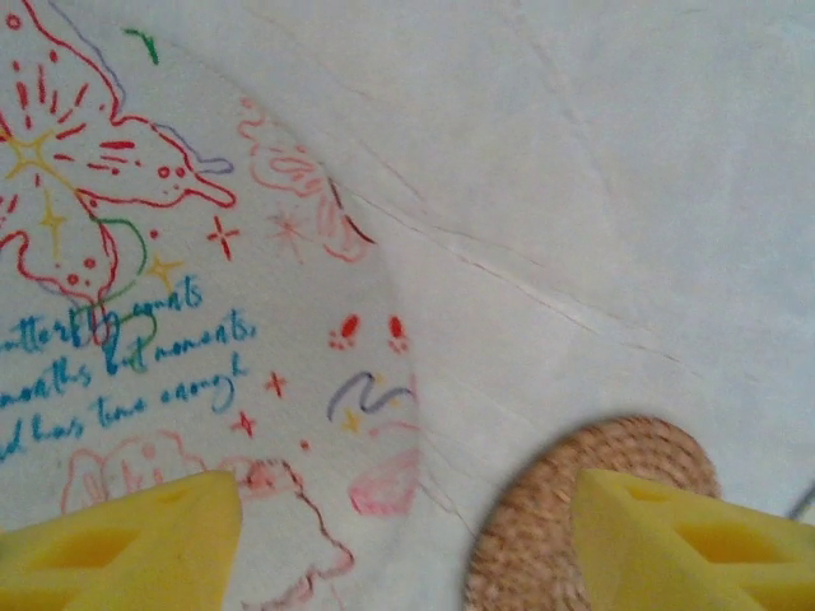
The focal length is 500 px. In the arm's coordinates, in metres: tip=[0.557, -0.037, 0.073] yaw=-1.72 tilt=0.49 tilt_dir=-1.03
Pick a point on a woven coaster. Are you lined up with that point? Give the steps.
Woven coaster: at (532, 535)
Where the gripper would land: (342, 419)
Error right in the image ≈ 0.061 m
Error up in the image ≈ -0.047 m
Image right, in the arm's axes = (cos(yaw), sin(yaw)) = (cos(-1.72), sin(-1.72)) = (-0.149, -0.989)
Image up, in the arm's axes = (-sin(yaw), cos(yaw)) = (0.989, -0.149)
Move = error right × image right + error up × image up = 0.061 × (-0.149, -0.989) + (-0.047) × (0.989, -0.149) = (-0.056, -0.053) m
New position = tip + move = (0.557, -0.037) + (-0.056, -0.053) = (0.501, -0.090) m
Distance to move = √((-0.056)² + (-0.053)²) = 0.077 m
Lined up (within 0.02 m)? 0.077 ≥ 0.02, so no
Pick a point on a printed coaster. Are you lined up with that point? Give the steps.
Printed coaster: at (153, 318)
Where the gripper would land: (342, 419)
Error right in the image ≈ -0.043 m
Error up in the image ≈ 0.030 m
Image right, in the arm's axes = (cos(yaw), sin(yaw)) = (cos(-1.72), sin(-1.72)) = (-0.149, -0.989)
Image up, in the arm's axes = (-sin(yaw), cos(yaw)) = (0.989, -0.149)
Move = error right × image right + error up × image up = -0.043 × (-0.149, -0.989) + 0.030 × (0.989, -0.149) = (0.036, 0.038) m
New position = tip + move = (0.557, -0.037) + (0.036, 0.038) = (0.593, 0.001) m
Distance to move = √(0.036² + 0.038²) = 0.052 m
Lined up (within 0.02 m)? 0.052 ≥ 0.02, so no
